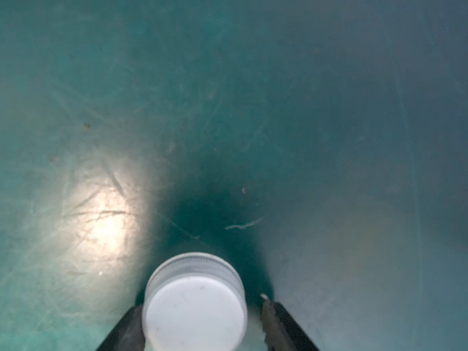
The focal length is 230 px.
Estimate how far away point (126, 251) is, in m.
0.089
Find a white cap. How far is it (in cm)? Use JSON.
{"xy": [194, 317], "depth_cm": 8.1}
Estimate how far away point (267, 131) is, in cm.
8.0
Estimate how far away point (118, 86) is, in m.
0.074
